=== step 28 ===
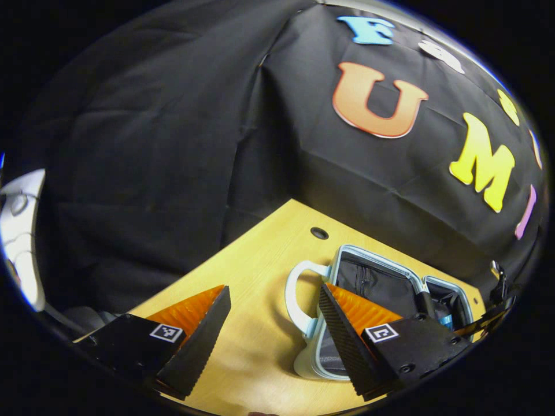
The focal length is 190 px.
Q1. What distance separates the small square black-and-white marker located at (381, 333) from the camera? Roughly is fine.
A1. 6 cm

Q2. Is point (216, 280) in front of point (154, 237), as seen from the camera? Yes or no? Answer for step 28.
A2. yes

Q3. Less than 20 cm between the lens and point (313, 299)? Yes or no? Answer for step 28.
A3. no

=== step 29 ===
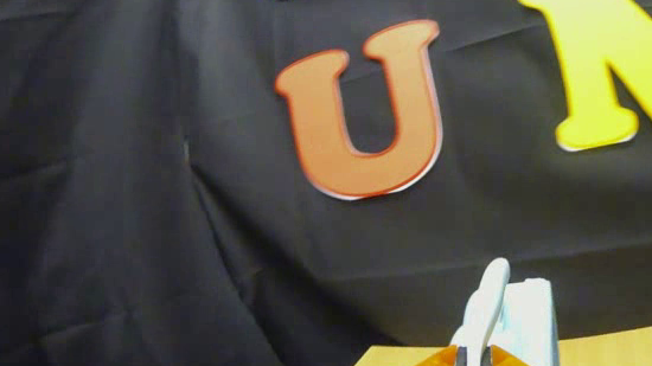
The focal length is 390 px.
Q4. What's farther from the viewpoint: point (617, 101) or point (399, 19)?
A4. point (399, 19)

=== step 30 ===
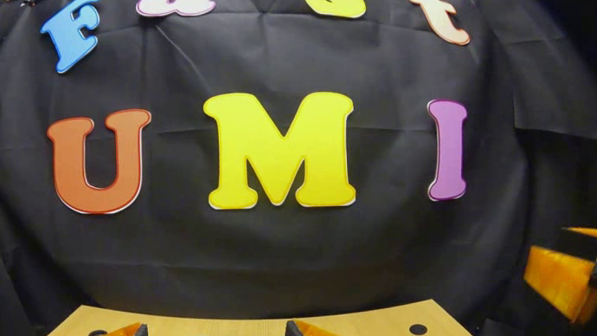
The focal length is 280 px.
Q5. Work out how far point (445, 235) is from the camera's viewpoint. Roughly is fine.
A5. 68 cm

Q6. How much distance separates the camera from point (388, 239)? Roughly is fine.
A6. 65 cm

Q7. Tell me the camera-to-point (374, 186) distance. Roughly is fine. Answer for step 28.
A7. 51 cm

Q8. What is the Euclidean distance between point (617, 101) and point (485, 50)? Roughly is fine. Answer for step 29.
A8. 20 cm

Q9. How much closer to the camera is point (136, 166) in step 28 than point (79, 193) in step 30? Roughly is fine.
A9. 10 cm

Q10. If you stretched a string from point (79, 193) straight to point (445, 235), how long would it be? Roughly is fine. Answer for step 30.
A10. 99 cm

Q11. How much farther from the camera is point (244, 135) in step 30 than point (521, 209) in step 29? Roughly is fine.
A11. 13 cm

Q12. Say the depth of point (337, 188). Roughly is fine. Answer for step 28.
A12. 56 cm

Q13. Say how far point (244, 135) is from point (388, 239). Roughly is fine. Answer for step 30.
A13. 44 cm

